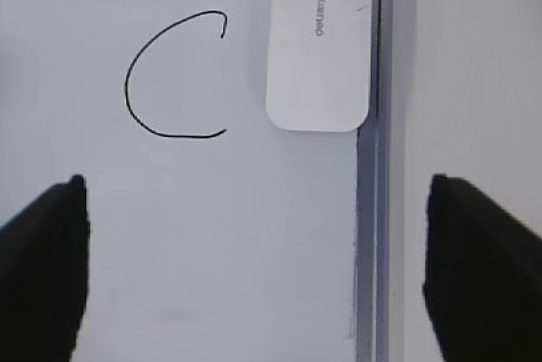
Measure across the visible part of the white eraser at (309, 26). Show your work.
True size ≈ 5.9 cm
Endpoints: (272, 25), (371, 29)
Apparent size = √((371 − 272)² + (29 − 25)²) = 99 px
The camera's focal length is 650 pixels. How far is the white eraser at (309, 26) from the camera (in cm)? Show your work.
Depth = focal length × true size / apparent size = 650 × 5.9 / 99 = 38.7 cm
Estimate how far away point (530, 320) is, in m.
0.082
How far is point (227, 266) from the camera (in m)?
0.401
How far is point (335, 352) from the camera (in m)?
0.381
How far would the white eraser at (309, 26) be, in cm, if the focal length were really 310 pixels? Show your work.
Depth = focal length × true size / apparent size = 310 × 5.9 / 99 = 18.5 cm
